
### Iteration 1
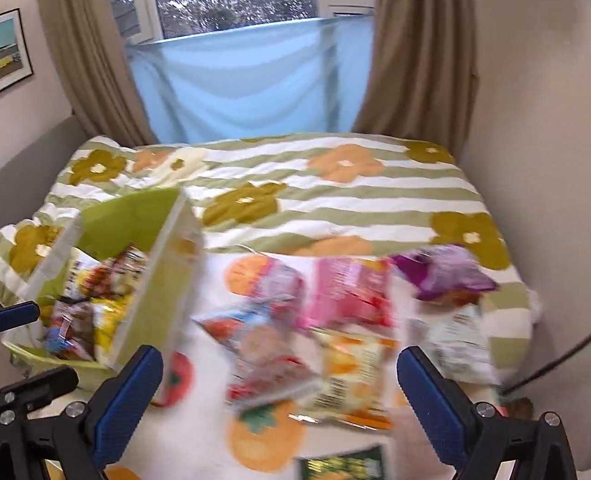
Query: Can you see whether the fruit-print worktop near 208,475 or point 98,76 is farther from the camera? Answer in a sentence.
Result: Point 98,76 lies farther out.

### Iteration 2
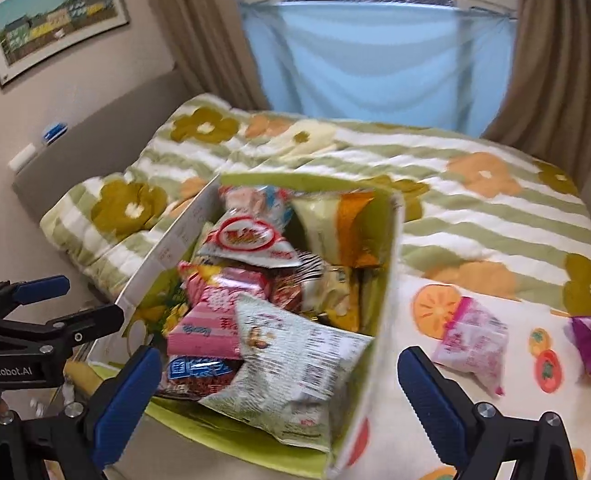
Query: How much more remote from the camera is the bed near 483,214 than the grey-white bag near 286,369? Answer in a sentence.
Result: I'd say 0.459 m.
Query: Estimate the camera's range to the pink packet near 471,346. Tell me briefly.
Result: Close to 0.230 m.

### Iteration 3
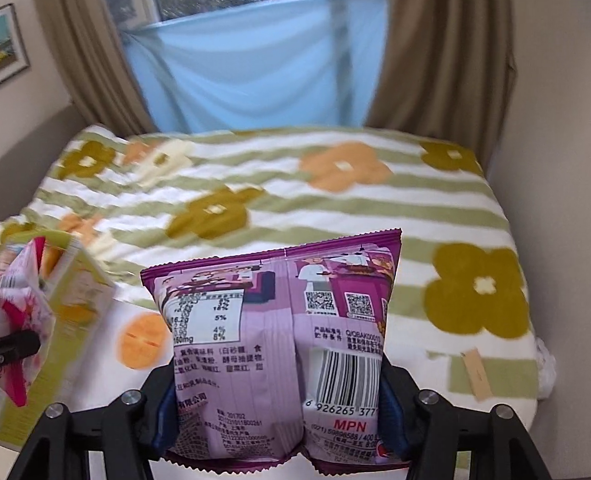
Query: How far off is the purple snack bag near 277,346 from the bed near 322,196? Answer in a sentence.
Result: It comes to 0.659 m.
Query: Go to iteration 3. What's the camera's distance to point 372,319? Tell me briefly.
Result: Looks like 0.087 m.
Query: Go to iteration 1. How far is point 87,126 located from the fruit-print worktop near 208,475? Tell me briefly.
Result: Estimated: 1.683 m.
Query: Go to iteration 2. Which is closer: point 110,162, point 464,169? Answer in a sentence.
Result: The nearer one is point 464,169.
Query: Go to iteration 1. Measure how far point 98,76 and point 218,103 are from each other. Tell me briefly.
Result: About 0.692 m, straight-line.
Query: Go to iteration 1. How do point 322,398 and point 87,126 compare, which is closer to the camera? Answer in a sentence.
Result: Point 322,398 is nearer.
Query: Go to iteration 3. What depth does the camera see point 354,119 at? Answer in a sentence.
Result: I'd say 1.205 m.
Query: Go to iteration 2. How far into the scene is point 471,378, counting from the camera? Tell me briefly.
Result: Maybe 0.230 m.
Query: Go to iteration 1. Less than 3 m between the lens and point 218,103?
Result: Yes.
